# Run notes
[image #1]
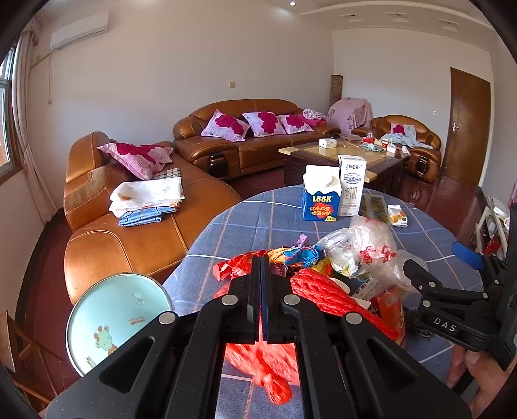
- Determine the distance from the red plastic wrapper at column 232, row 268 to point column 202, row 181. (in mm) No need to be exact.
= 963
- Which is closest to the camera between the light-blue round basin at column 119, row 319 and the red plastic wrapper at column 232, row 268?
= red plastic wrapper
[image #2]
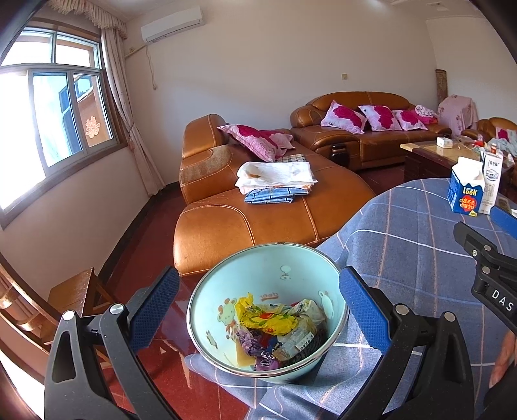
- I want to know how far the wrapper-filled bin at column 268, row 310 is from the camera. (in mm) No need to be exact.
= 334
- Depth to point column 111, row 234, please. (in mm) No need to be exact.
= 1429
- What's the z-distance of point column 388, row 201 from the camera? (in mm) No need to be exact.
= 334
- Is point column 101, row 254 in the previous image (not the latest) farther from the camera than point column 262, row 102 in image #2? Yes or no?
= no
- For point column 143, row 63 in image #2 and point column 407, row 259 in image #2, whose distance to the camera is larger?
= point column 143, row 63 in image #2
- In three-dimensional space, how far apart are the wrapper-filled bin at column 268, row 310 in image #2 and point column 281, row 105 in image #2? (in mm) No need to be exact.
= 2514
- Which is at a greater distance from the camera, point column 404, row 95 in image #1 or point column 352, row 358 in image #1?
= point column 404, row 95 in image #1
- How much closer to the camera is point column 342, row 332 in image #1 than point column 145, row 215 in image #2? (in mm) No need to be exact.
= 2021
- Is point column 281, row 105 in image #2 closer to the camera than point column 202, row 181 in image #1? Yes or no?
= no
